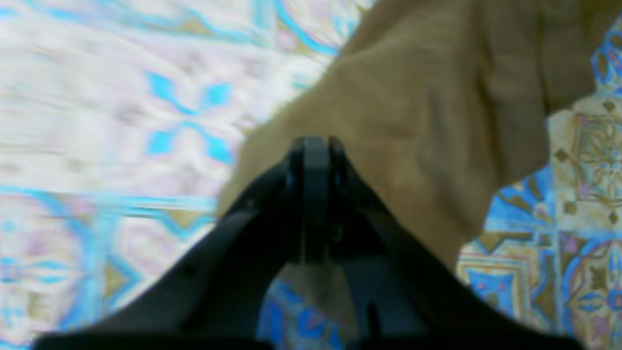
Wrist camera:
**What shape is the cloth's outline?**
It is irregular, with uneven, curving edges.

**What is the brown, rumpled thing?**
It looks like a piece of brown cloth.

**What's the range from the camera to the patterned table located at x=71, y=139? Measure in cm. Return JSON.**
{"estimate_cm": 16.5}

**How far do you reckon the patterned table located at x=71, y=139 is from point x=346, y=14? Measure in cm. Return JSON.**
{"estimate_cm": 18.2}

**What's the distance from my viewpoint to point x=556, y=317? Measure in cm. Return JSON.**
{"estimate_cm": 18.5}

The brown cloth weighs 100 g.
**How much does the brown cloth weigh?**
100 g

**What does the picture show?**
A blurry close view shows a dark gripper over a crumpled brown cloth on a surface with a colorful tile-like pattern.

